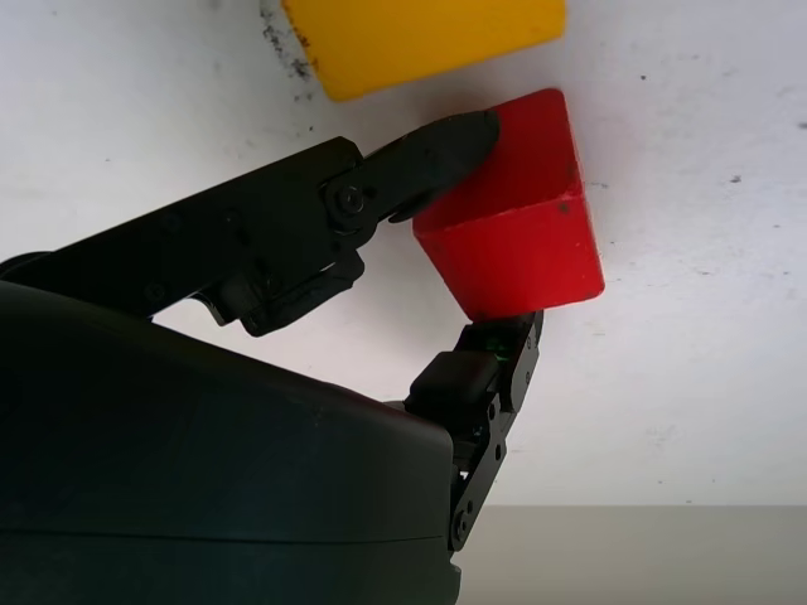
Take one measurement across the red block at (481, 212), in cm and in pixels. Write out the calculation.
Actual span ≈ 4.3 cm
Edges: (412, 227), (584, 191)
Span in the image = √((584 − 412)² + (227 − 191)²) = 176 px
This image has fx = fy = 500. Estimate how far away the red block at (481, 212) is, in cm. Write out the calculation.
Depth = focal length × actual span / span in the image = 500 × 4.3 / 176 = 12.2 cm
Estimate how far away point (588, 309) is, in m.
0.240
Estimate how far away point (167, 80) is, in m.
0.152
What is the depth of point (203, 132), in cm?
16.7
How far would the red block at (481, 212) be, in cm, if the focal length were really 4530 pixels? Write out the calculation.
Depth = focal length × actual span / span in the image = 4530 × 4.3 / 176 = 110.7 cm
